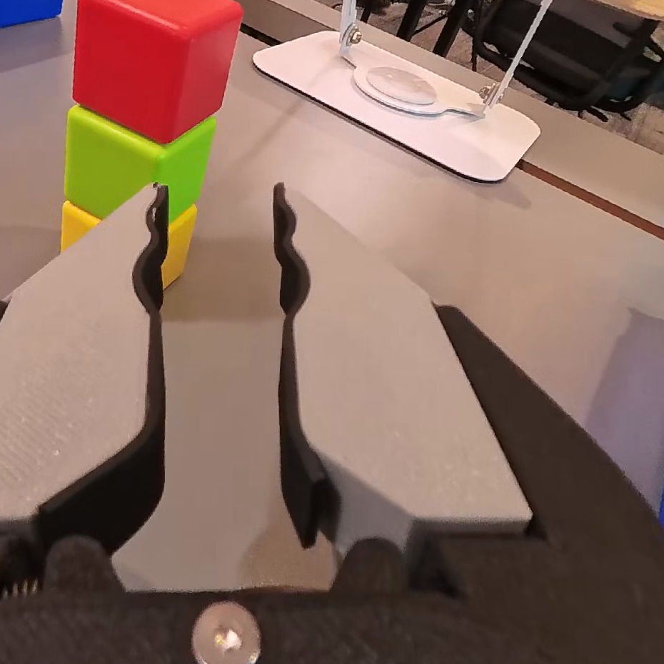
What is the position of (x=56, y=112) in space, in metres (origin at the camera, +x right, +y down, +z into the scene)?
(-0.173, -0.137, 0.314)

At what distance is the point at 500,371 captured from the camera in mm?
90

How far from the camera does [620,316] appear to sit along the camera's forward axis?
36.2 centimetres

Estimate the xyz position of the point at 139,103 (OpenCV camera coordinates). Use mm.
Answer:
(-64, -75, 170)

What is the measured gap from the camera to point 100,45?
160 millimetres

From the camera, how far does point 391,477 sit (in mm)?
74

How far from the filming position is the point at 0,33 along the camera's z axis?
0.358m

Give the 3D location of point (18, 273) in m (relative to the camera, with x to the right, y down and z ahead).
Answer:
(-0.138, -0.026, 0.228)

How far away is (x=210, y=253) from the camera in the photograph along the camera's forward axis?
0.280 m

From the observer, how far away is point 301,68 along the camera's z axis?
0.464 meters

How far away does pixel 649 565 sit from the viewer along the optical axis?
71mm

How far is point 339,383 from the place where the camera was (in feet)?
0.274
